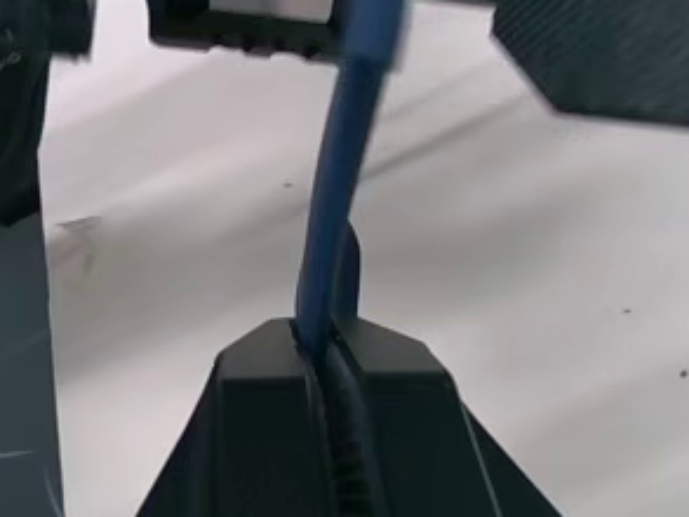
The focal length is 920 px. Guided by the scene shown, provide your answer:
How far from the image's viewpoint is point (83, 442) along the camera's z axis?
27.4 centimetres

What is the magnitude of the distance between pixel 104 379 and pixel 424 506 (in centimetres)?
23.9

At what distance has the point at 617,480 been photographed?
218 mm

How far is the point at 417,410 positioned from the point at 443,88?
0.274m

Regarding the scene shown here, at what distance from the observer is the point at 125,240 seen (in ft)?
1.101

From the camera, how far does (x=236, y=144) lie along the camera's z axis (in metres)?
0.355

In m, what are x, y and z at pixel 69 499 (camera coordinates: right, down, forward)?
(-0.080, 0.070, 0.260)

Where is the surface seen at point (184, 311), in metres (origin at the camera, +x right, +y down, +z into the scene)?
(-0.053, 0.018, 0.300)

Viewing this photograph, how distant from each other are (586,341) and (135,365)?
136mm

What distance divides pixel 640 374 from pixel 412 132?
12.5 cm

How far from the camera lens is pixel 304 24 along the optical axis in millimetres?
143

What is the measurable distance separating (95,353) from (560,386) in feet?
0.489

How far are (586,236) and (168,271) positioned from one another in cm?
13.7

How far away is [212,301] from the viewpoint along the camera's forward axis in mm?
298

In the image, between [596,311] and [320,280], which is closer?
[320,280]

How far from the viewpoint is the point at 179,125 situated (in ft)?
1.238

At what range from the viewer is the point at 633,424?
22.6 centimetres

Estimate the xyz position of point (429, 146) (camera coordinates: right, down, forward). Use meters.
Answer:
(0.028, -0.037, 0.317)

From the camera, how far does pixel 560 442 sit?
228 millimetres
